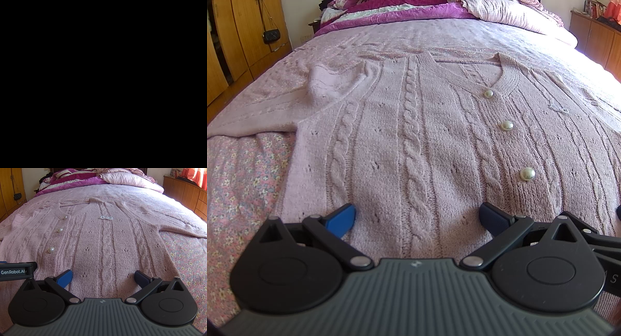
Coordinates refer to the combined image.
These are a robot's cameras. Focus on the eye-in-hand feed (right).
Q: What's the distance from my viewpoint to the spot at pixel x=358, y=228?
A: roughly 13.6 centimetres
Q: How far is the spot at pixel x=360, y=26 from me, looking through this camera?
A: roughly 96.9 centimetres
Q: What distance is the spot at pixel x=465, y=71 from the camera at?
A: roughly 30.4 centimetres
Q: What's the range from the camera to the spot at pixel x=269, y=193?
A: roughly 15.5 centimetres
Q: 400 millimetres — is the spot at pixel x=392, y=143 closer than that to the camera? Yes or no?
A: yes
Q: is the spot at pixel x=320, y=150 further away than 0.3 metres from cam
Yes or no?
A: no
